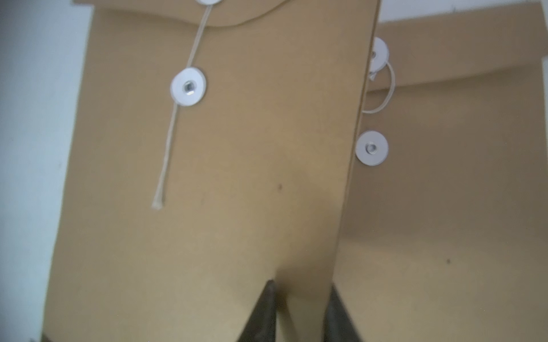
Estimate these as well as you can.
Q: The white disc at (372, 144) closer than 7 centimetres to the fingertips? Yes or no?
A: No
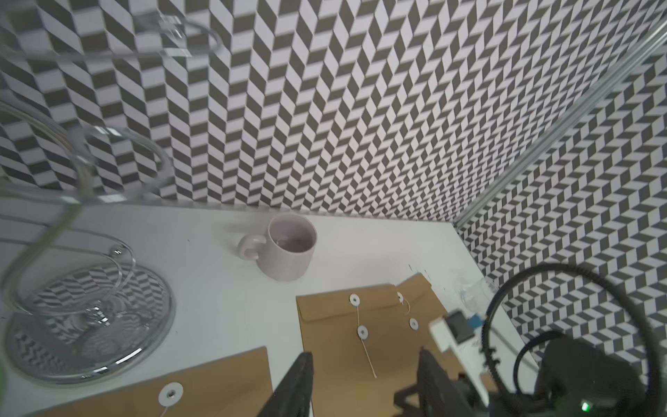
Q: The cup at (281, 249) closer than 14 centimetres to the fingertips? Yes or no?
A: No
